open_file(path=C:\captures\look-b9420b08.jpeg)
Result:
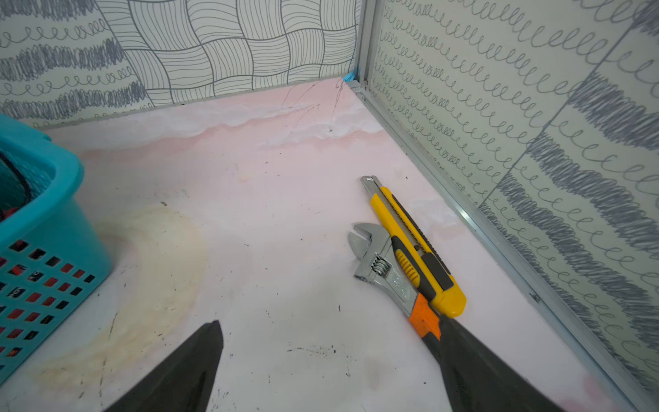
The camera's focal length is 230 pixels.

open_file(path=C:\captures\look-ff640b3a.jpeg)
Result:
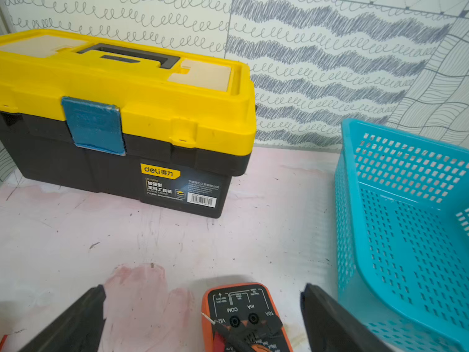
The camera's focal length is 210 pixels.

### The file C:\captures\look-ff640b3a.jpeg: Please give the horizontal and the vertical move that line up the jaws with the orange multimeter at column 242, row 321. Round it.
4 centimetres to the right, 12 centimetres down

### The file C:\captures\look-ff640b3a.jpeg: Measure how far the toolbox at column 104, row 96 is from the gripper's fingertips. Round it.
Roughly 21 centimetres

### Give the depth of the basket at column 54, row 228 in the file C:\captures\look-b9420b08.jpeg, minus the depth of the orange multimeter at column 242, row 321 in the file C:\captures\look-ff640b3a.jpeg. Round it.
-5 centimetres

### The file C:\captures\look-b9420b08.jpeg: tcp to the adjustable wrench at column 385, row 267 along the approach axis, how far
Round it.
Roughly 11 centimetres

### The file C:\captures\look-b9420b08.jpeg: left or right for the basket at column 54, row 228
Left

